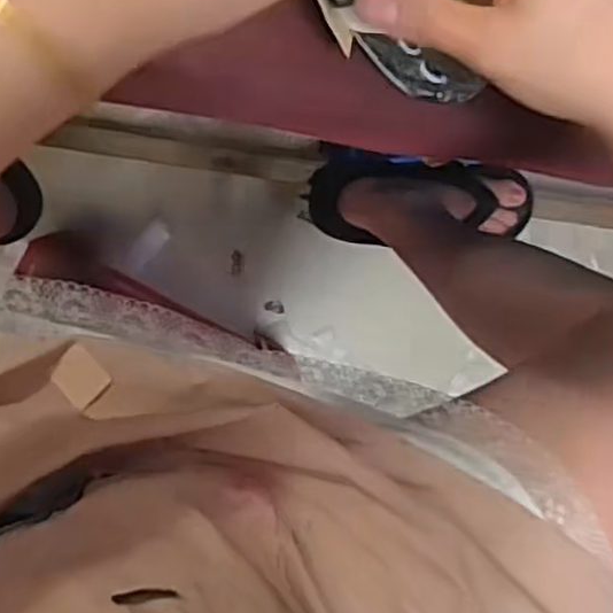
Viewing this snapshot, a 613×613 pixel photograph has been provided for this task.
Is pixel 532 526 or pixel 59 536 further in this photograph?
pixel 532 526

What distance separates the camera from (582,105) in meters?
0.29

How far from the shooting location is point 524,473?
1.625ft

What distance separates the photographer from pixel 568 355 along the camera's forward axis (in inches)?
23.19

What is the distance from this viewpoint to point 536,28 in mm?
287

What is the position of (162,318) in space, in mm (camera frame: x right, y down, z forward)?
(-106, 6, 584)

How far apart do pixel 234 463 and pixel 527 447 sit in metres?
0.17

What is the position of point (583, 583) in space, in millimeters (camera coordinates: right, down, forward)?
(145, 142, 474)

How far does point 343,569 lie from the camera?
45.7cm

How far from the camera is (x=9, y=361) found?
0.43 metres

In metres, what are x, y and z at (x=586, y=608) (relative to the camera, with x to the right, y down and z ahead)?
(0.145, 0.155, 0.474)

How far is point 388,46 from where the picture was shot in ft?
1.14

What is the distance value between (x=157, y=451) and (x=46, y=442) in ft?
0.25

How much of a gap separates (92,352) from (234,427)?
9.0 centimetres

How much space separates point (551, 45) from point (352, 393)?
31.9 cm

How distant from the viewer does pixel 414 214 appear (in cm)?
81.3

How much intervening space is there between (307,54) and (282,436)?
0.21 metres

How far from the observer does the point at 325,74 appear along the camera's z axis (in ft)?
1.23

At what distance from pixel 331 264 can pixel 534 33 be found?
78.1 centimetres
